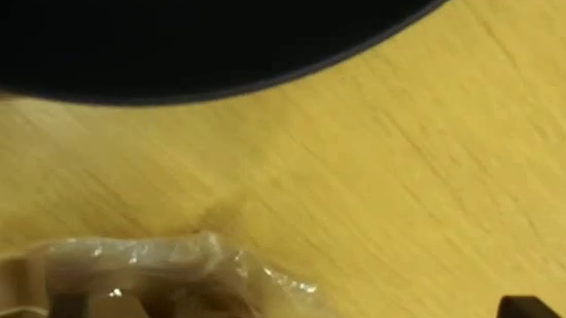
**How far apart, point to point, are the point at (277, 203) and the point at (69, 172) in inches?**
I'd say 2.5 inches.

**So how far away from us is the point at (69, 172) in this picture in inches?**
I'd estimate 7.6 inches.

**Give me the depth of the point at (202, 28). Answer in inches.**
That's 5.5 inches.

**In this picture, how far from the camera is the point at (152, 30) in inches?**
The depth is 5.4 inches.

